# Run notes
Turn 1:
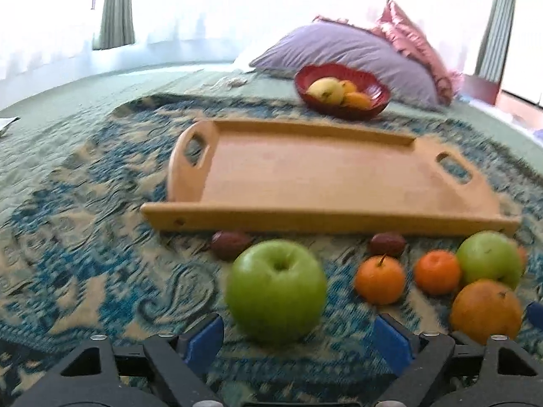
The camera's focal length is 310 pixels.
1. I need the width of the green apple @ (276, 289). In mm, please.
54
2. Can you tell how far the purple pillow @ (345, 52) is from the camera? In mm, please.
928
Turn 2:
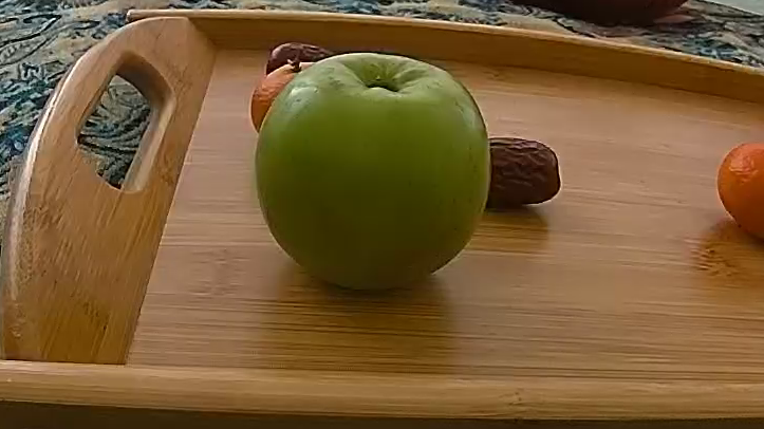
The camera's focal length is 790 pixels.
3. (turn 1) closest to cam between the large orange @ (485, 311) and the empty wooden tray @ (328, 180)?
large orange
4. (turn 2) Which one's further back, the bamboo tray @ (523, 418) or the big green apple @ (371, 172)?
big green apple
